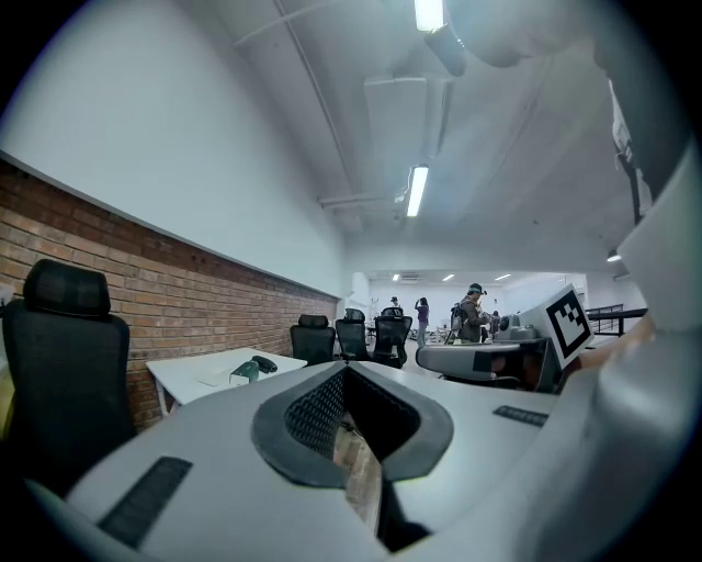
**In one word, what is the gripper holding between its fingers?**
Nothing

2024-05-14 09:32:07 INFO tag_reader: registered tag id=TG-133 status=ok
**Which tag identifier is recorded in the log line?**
The tag identifier is TG-133.

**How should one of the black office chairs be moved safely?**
Push it slowly by its backrest.

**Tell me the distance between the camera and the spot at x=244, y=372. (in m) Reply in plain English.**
The camera is 0.58 m from the spot at x=244, y=372.

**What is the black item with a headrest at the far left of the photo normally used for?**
It is an office chair, normally used for sitting at a desk.

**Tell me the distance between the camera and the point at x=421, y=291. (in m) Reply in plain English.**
About 4.40 m.

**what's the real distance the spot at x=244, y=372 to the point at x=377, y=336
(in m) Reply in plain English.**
1.58 m

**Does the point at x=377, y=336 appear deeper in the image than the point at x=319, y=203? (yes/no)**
no

